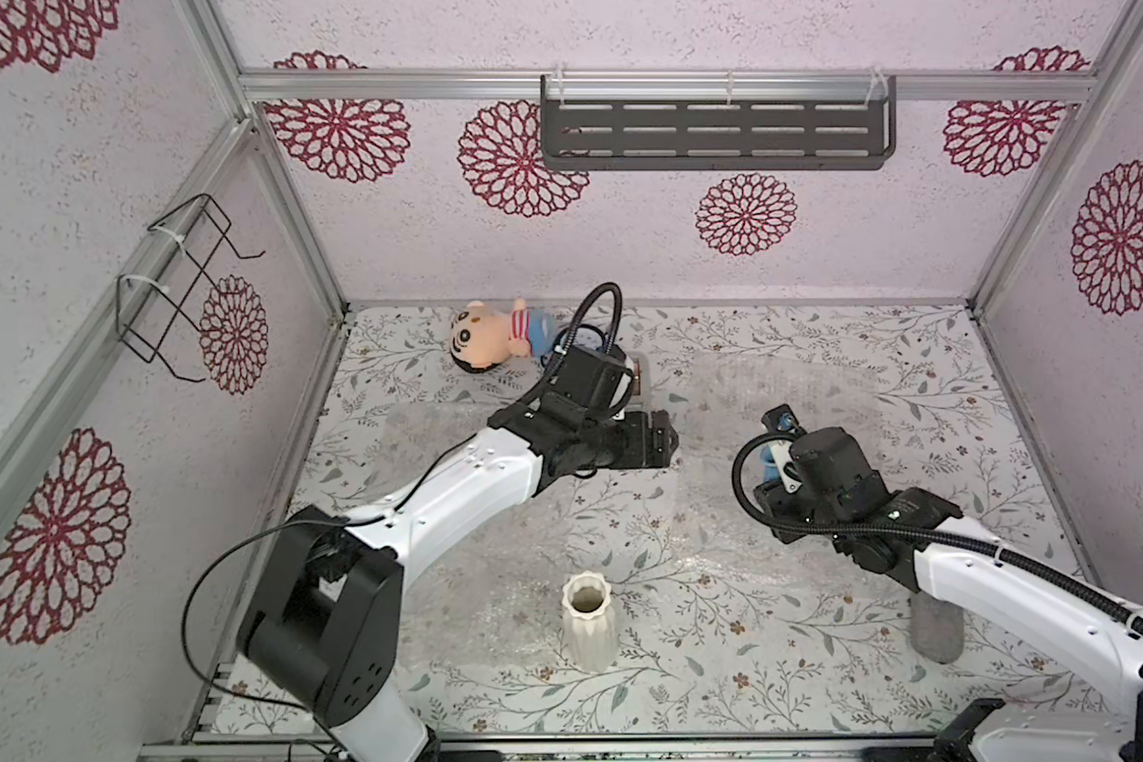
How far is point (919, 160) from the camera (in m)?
1.06
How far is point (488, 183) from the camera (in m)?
1.09
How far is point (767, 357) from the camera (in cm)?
115.7
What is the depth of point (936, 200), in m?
1.13
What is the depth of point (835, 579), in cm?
91.5
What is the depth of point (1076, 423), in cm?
104.9
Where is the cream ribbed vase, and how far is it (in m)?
(590, 637), 0.728 m
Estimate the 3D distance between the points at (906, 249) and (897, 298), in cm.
11.2
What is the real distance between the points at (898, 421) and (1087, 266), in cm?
35.5
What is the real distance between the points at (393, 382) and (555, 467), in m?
0.59
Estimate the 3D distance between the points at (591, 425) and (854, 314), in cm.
68.9
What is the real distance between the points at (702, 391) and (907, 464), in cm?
33.1
